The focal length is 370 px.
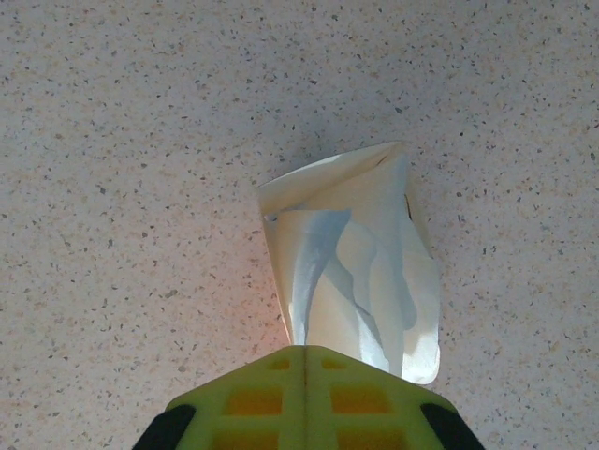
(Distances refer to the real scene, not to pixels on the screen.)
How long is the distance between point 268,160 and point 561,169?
0.195 m

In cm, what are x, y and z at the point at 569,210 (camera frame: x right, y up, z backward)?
(17.8, 1.2, -24.0)

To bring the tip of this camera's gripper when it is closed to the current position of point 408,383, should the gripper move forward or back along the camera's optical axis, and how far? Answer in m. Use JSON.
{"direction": "back", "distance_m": 0.023}

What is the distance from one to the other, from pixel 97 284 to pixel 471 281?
8.97 inches

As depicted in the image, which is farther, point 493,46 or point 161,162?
point 493,46

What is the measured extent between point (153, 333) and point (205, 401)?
16.8cm

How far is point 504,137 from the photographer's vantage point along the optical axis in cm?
24.1

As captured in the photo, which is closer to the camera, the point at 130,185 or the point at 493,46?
the point at 130,185

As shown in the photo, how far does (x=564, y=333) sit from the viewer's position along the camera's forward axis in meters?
0.233

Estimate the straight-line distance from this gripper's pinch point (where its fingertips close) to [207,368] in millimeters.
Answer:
142

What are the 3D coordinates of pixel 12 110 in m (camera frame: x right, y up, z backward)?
(-0.173, 0.071, -0.217)

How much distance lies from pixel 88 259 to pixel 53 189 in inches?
1.83

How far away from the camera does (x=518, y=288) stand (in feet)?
0.765

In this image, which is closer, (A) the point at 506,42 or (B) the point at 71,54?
(B) the point at 71,54

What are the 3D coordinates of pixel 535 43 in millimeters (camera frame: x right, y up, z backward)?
(161, 126, -248)

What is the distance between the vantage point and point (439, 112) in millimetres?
238

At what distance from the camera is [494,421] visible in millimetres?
225

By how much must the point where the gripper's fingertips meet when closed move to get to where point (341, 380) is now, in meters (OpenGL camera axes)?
(0.007, 0.005, 0.021)

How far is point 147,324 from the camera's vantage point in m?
0.214

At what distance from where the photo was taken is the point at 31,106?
0.716 ft

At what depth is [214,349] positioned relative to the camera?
8.49 inches

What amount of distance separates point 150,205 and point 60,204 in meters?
0.052

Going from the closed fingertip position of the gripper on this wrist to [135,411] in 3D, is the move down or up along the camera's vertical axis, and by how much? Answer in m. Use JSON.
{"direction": "down", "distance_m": 0.070}

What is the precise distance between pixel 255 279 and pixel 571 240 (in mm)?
208

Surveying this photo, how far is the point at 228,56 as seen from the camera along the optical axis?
0.230 meters
